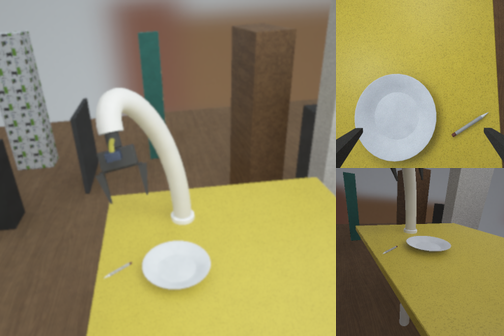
Question: Depth reading at the pen at pixel [468, 125]? Measure in centimetres. Just the number.
Answer: 36.9

Question: camera to the plate at pixel [395, 117] distance pls
Measure in centimetres. Just the number.
Answer: 41.0

Question: Give me the direct distance from the plate at pixel [395, 117] to the pen at pixel [468, 125]. Measure in centimetres. Just the number.
Answer: 18.6

Question: Is point [363, 39] further away from the camera than point [433, 139]?
Answer: Yes

Question: I'd like the distance from the camera to point [374, 84]. Measure in centimetres. Just the number.
Answer: 41.8

Question: Compute the depth of point [457, 52] in camera coordinates. Measure in centimetres. Just the number.
Answer: 41.2

Question: What's the range from the camera to point [353, 64]? Measure in centimetres. Just the number.
Answer: 46.6

